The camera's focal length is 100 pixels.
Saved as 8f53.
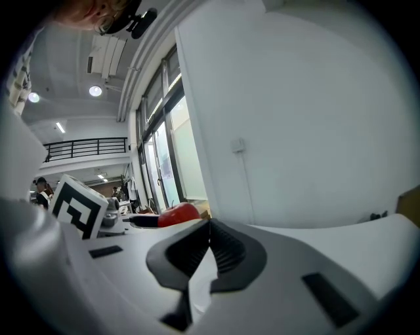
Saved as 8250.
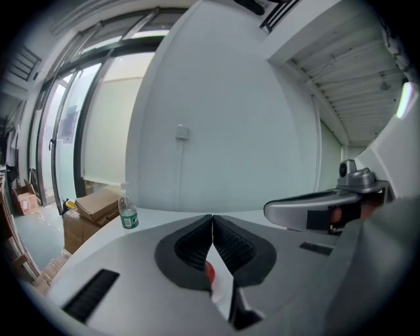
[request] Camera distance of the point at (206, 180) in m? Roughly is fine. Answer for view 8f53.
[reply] 0.8
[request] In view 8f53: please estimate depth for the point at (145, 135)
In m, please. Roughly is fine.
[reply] 2.4
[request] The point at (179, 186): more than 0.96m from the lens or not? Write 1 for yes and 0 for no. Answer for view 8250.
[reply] 0
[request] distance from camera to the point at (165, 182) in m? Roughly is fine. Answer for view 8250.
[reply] 0.6
